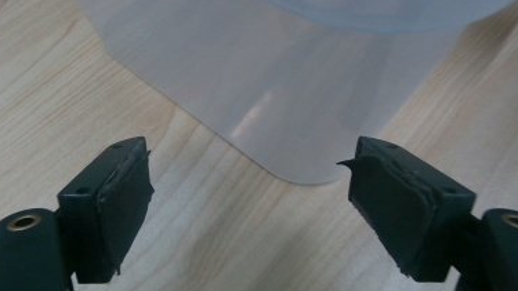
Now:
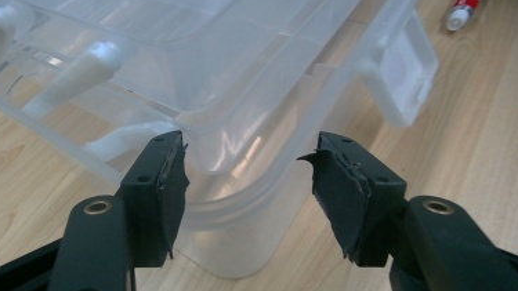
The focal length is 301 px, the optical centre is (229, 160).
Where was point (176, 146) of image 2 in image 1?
on the gripper
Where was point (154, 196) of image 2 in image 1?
on the gripper
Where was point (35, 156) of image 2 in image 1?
[21, 13]
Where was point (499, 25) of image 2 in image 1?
out of view
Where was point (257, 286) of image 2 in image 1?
[315, 198]
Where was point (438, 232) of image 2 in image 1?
on the gripper
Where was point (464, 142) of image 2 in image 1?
out of view
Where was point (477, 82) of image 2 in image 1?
out of view
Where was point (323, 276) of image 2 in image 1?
hidden
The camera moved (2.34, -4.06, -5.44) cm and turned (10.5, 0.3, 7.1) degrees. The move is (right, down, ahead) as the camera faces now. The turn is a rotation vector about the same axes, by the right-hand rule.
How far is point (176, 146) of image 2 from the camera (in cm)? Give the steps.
Same point in image 1: it moves with the camera, so can't triangulate
Depth: about 9.8 cm
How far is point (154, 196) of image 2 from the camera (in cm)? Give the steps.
Same point in image 1: it moves with the camera, so can't triangulate
Depth: about 7.5 cm
